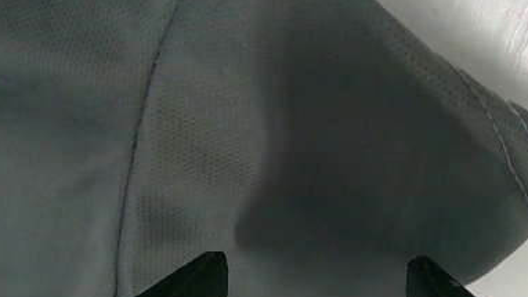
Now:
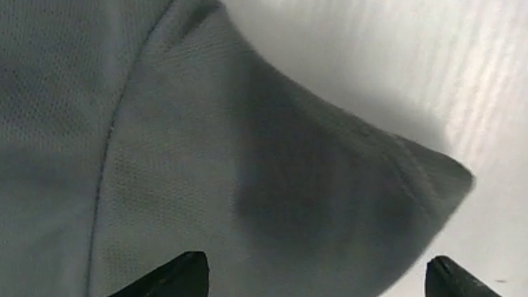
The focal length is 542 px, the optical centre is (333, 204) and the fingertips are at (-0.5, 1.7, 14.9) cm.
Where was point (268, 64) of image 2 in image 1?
out of view
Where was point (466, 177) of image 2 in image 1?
out of view
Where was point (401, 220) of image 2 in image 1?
[495, 209]
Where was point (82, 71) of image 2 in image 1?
out of view
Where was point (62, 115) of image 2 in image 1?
[100, 40]
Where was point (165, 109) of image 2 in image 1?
[222, 41]
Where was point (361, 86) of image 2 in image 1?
[465, 31]
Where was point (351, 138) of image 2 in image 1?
[455, 99]
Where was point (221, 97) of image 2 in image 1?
[294, 30]
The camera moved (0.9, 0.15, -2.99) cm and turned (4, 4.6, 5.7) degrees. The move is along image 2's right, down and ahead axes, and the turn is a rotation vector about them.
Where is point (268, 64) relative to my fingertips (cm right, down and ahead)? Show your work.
In image 1: out of view, so can't triangulate
Estimated depth ≈ 16.1 cm
Right of the camera = (x − centre x) × depth / focal length = (268 − 333) × 16.1 / 542 = -1.9 cm
Down from the camera = (y − centre y) × depth / focal length = (64 − 204) × 16.1 / 542 = -4.2 cm
From the fingertips = (right, down, depth) − fingertips = (-1.9, -4.2, 16.1) − (-0.5, 1.7, 14.9) = (-1.4, -5.9, 1.2) cm
Between the fingers? no
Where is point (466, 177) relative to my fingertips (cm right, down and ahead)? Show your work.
In image 1: out of view, so can't triangulate
Estimated depth ≈ 17.0 cm
Right of the camera = (x − centre x) × depth / focal length = (466 − 333) × 17.0 / 542 = 4.2 cm
Down from the camera = (y − centre y) × depth / focal length = (177 − 204) × 17.0 / 542 = -0.8 cm
From the fingertips = (right, down, depth) − fingertips = (4.2, -0.8, 17.0) − (-0.5, 1.7, 14.9) = (4.7, -2.5, 2.1) cm
Between the fingers? no
